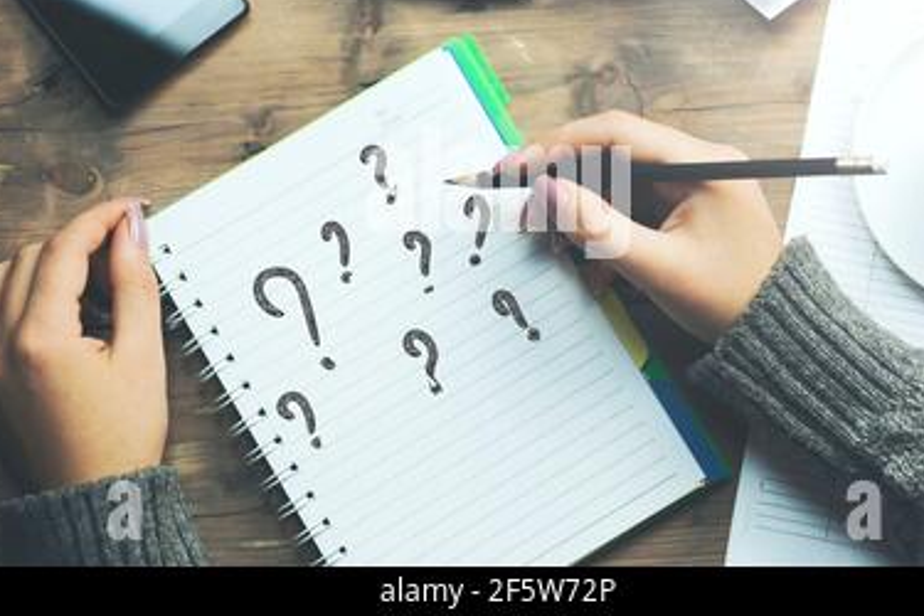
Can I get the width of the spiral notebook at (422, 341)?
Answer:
~0.150 meters
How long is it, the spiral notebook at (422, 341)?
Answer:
~0.215 meters
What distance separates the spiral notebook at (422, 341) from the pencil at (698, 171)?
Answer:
~0.137 meters
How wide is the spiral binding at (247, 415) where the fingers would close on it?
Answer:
~0.016 meters
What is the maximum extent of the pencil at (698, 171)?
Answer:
~0.169 meters
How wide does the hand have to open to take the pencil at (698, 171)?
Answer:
~0.006 meters
